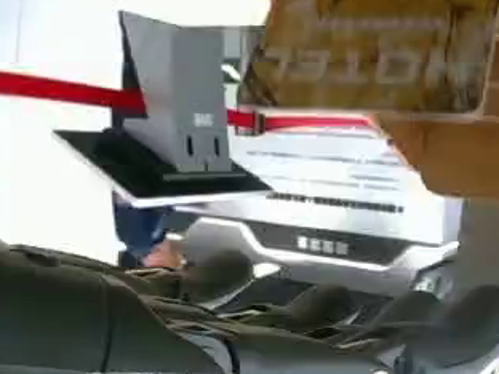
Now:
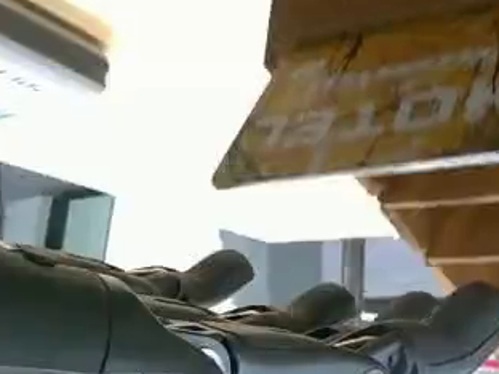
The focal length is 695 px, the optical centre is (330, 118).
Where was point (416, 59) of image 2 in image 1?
[389, 17]
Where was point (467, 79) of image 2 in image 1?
[427, 45]
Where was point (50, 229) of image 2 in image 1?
out of view
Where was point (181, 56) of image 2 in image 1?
out of view
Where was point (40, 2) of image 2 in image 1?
out of view
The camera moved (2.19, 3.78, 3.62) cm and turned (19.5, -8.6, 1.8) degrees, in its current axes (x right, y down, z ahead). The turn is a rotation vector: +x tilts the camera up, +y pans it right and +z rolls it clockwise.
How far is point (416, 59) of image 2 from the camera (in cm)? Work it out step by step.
Same point in image 1: (389, 17)
Lens distortion: small
Without the rotation = (389, 17) rotated by (-19.5, 8.6, -1.8) degrees = (499, 253)
Parallax in y = 253 - 59 = 194 px
Pixels from centre = 253 - 118 = 135 px
Depth = (focal length * move down - pixels from centre * move ahead) / parallax = (695 * 3.78 - 135 * 3.62) / 194 = (2627.1 - 488.7) / 194 = 2138.4 / 194 = 11.0 cm
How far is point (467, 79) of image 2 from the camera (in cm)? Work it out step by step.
Same point in image 1: (427, 45)
Lens distortion: small
Without the rotation = (427, 45) rotated by (-19.5, 8.6, -1.8) degrees = (542, 282)
Parallax in y = 282 - 79 = 203 px
Pixels from centre = 282 - 118 = 164 px
Depth = (focal length * move down - pixels from centre * move ahead) / parallax = (695 * 3.78 - 164 * 3.62) / 203 = (2627.1 - 593.68) / 203 = 2033.42 / 203 = 10.0 cm
